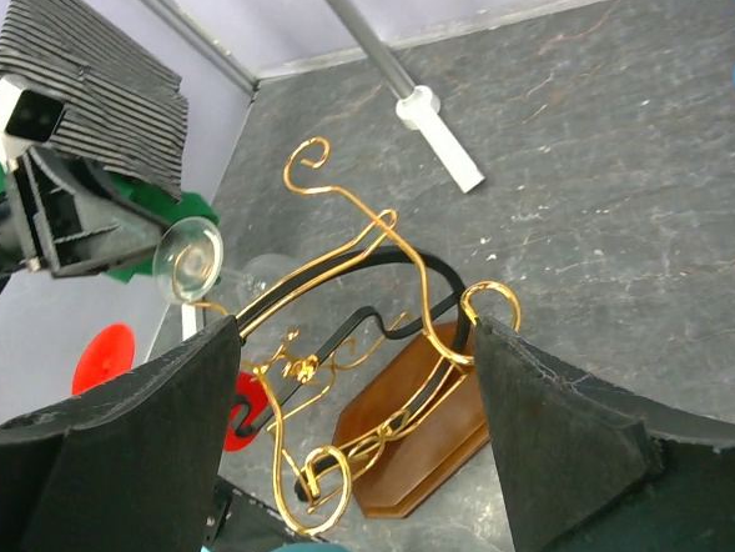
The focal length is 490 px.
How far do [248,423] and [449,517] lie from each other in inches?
8.50

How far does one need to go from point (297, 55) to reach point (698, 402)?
2.769 ft

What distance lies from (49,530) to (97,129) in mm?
631

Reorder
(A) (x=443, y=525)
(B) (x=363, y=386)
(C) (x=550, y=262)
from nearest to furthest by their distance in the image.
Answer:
(A) (x=443, y=525) < (C) (x=550, y=262) < (B) (x=363, y=386)

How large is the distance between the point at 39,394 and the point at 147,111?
514 mm

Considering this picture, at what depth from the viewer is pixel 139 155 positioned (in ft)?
1.990

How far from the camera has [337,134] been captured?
794mm

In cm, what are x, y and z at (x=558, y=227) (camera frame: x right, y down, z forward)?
(20.3, -5.1, 52.0)

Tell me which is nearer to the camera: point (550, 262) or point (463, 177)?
point (550, 262)

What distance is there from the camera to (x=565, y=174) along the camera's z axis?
0.538 m

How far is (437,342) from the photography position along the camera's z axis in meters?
0.424

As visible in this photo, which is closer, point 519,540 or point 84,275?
point 519,540

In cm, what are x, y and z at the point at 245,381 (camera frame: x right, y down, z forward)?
(-12.6, 10.8, 49.8)

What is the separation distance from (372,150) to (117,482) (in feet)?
2.281

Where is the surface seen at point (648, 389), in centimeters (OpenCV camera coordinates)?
(24.1, 9.7, 41.8)

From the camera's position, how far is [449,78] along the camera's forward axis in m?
0.697

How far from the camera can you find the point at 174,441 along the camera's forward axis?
0.096m

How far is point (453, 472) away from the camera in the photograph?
47.6cm

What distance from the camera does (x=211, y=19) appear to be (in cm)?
89.8

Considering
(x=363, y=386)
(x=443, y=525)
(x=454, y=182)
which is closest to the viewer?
(x=443, y=525)

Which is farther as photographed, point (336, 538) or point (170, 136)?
point (170, 136)

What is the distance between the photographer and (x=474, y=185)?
57.3 centimetres

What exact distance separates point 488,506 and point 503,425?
0.386 m
